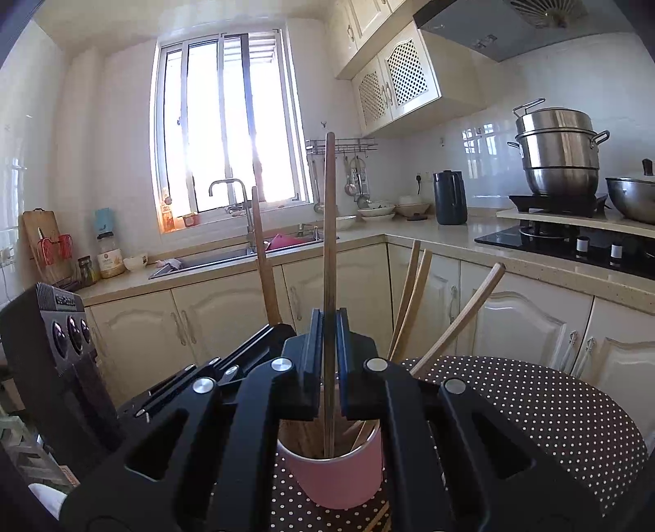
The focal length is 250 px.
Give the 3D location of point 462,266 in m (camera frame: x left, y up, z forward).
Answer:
(-0.374, -0.040, 0.637)

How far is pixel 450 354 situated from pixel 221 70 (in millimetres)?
1998

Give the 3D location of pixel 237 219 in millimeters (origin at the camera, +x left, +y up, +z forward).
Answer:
(514, 185, 1352)

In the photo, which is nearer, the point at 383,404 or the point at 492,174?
the point at 383,404

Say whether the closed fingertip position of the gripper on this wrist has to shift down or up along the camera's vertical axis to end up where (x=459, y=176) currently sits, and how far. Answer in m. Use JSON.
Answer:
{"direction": "up", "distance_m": 0.355}

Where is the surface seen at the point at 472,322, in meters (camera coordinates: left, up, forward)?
(-0.417, -0.203, 0.627)

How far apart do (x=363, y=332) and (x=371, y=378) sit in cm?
103.7

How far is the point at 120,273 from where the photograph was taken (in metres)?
1.016

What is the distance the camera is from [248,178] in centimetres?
145.1

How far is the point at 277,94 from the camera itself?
4.642ft

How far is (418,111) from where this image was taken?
3.328ft

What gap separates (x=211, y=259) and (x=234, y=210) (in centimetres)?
31.5

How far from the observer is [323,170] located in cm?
147.7

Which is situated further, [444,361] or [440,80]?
[440,80]

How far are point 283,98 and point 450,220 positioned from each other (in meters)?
1.270

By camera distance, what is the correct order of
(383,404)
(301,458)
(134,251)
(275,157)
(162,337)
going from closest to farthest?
1. (383,404)
2. (301,458)
3. (162,337)
4. (134,251)
5. (275,157)

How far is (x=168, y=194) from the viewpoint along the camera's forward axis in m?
1.250

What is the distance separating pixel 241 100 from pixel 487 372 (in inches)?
69.44

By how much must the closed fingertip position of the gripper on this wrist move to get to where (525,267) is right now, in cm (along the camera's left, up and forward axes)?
(-42.7, 0.5, 29.8)

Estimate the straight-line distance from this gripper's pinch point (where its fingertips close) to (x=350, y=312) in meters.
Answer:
0.916

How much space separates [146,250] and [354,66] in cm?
166.1

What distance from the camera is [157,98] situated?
1.118 meters

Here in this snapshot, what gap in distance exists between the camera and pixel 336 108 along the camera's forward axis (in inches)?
56.63

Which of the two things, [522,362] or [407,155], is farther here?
[407,155]

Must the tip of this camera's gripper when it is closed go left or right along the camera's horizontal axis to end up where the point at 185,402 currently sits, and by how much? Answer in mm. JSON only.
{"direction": "left", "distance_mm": 42}

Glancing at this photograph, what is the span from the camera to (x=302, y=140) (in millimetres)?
1414

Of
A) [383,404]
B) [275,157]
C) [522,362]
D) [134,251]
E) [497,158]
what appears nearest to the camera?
[383,404]
